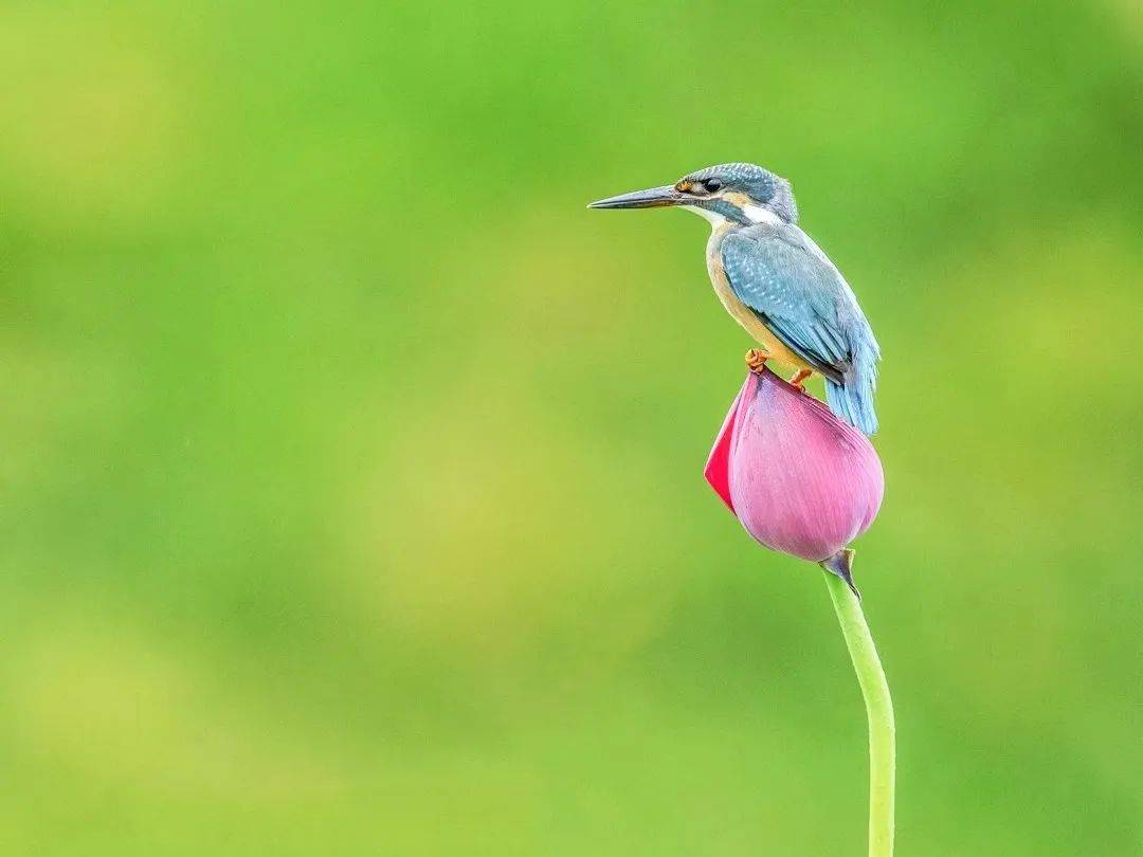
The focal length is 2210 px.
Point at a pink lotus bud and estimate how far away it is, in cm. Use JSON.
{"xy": [796, 473], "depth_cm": 78.3}
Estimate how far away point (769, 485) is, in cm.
78.0
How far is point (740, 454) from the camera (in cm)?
78.9
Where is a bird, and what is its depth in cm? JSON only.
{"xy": [777, 281], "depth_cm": 92.3}
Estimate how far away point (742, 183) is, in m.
1.00
